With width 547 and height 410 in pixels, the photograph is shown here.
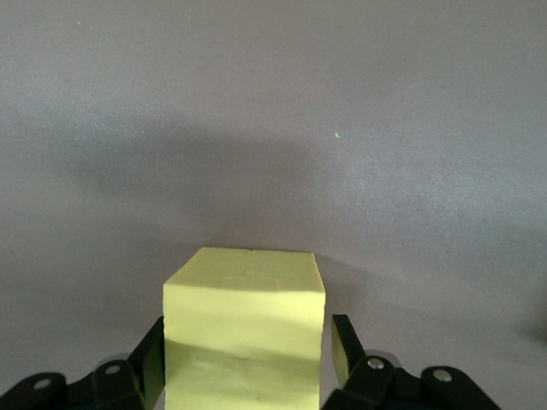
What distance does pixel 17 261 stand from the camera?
0.188 metres

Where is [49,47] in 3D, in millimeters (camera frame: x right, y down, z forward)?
(-119, -84, 173)

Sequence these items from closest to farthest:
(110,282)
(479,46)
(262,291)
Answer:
1. (262,291)
2. (479,46)
3. (110,282)

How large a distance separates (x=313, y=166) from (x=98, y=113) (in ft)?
0.389

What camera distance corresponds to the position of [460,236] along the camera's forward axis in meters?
0.177

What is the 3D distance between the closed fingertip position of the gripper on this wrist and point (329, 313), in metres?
0.046

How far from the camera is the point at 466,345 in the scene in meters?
0.184

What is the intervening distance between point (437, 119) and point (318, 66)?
0.068m

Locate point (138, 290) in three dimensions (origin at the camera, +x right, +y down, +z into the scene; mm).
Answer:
(-78, 48, 187)

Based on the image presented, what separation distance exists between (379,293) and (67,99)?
0.656 ft

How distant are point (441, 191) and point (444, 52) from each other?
0.234ft

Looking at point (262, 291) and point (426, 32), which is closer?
point (262, 291)

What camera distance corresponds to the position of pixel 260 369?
0.404 feet

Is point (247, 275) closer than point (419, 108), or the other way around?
point (247, 275)

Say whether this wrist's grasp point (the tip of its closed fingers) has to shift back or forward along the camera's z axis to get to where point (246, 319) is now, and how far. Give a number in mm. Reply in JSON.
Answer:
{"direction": "back", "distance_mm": 42}

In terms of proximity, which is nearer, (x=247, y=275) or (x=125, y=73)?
(x=247, y=275)

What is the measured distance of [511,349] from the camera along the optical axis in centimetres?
18.4

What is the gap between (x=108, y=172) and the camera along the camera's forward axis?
0.180m

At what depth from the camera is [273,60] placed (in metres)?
0.170

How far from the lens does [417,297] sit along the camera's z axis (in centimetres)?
18.2

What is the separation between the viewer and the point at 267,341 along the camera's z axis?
12.2cm

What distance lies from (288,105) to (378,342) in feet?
0.458

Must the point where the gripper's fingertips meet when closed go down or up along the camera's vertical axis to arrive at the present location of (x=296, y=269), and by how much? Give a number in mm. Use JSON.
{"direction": "up", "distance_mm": 31}

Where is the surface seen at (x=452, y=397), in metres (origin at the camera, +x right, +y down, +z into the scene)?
(0.049, 0.053, 0.091)

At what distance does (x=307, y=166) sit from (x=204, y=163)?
55 millimetres

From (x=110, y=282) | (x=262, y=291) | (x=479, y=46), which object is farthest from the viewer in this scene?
(x=110, y=282)

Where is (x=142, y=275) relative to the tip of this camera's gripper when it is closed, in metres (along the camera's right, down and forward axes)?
(-0.064, -0.021, 0.022)
